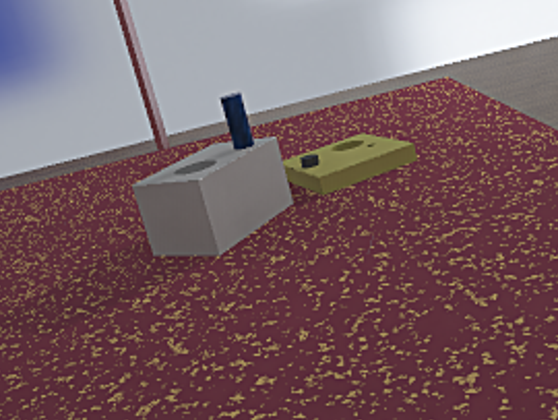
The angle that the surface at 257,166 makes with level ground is 90 degrees.
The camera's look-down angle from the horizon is 16 degrees.
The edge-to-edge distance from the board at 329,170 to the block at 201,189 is 26mm.
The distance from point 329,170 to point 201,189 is 147mm.
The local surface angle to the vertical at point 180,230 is 0 degrees.
